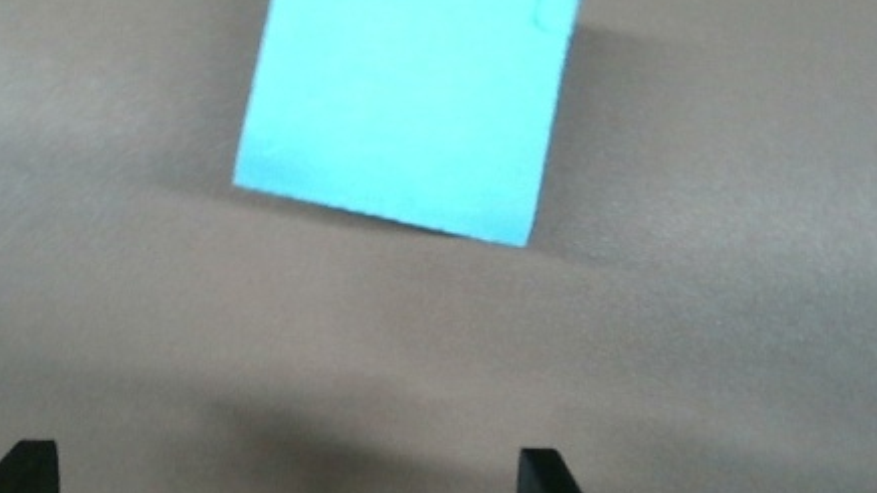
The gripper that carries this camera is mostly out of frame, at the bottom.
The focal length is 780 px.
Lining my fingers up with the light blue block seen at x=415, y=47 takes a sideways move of 2.5 cm right.
